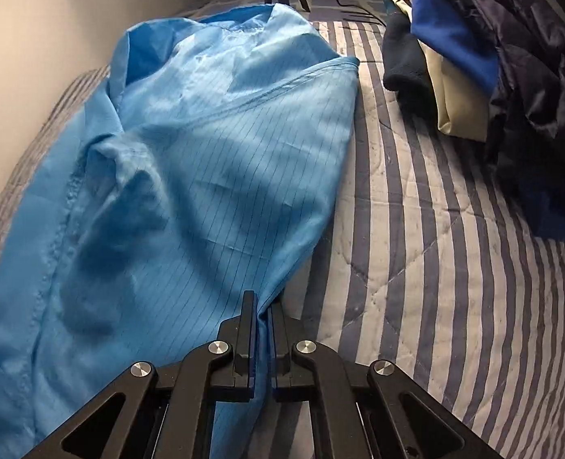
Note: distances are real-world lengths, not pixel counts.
Kindly provide the distance between point (380, 215) and point (135, 334).
0.177 metres.
Could you estimate how far point (103, 363) is from the camera?
0.115 metres.
Looking at this photo, what's the depth of the striped bed at pixel (429, 248)?
0.148 metres.
Can you tell how far point (415, 373) is from the camera?
0.118 metres.
Depth of point (317, 128) from the viewer?
0.158 metres.
In this picture, how far from the camera is point (91, 351)?
0.118 metres.
Let me know how far beyond point (135, 334) point (285, 46) sits along the viewing direction.
0.074 metres.
From this vantage point, how far off is point (380, 215)?
0.164 metres.
